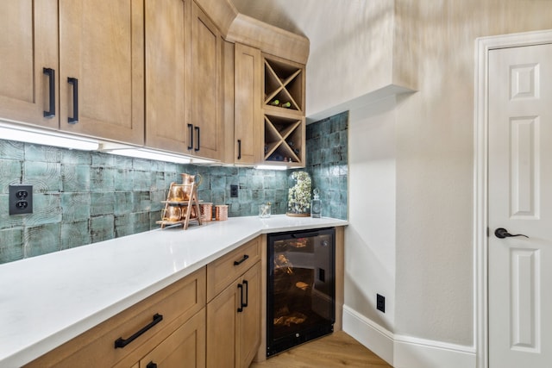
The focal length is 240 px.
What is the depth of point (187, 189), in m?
1.742
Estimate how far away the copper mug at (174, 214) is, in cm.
165.8
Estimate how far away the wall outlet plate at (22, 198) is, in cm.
97.6
